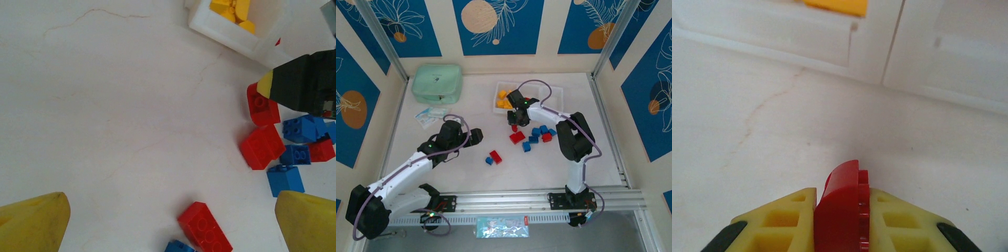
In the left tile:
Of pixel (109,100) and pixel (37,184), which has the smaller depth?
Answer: Pixel (37,184).
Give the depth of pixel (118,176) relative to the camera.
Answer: 208mm.
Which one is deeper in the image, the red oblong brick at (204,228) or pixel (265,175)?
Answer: Pixel (265,175).
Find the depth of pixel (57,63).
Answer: 202mm.
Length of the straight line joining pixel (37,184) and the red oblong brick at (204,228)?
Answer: 168mm.
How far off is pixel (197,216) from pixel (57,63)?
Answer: 211mm.
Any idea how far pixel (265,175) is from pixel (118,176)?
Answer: 222mm.
